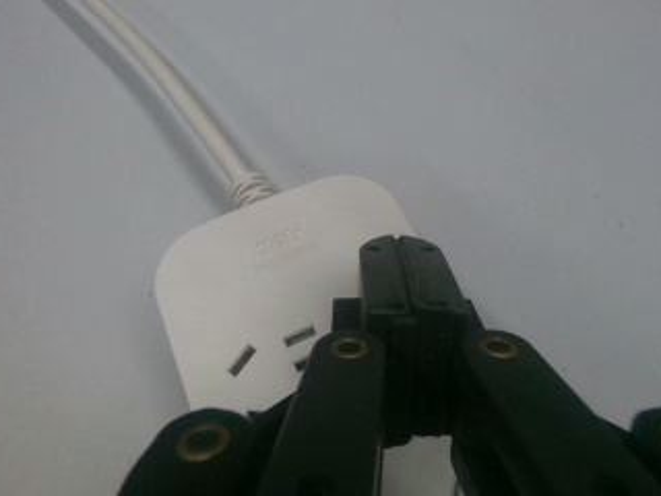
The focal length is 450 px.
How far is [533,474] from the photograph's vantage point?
0.157 feet

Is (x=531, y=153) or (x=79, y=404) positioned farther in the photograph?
(x=531, y=153)

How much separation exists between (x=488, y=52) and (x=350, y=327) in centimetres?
15.8

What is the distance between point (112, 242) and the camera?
150mm

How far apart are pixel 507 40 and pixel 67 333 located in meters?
0.203

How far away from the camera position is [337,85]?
18.1 cm

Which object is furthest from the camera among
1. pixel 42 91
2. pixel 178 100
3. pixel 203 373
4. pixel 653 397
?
pixel 42 91

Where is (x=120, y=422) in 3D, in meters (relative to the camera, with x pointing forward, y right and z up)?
(0.125, -0.058, -0.048)

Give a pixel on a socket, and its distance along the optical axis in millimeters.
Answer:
(271, 352), 103 millimeters

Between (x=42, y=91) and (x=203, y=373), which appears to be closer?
(x=203, y=373)

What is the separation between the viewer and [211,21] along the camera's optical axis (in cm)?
19.8

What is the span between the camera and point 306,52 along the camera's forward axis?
18.9 cm

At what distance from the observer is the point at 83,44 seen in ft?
0.627

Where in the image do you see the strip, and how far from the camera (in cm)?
(263,280), 11.0 cm

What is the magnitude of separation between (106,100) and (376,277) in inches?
5.87

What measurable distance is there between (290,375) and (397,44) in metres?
0.152

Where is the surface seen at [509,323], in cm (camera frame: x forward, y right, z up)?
(13.7, 5.5, -2.3)

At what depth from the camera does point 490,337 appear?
0.235 feet

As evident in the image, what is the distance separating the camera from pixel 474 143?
16.8cm
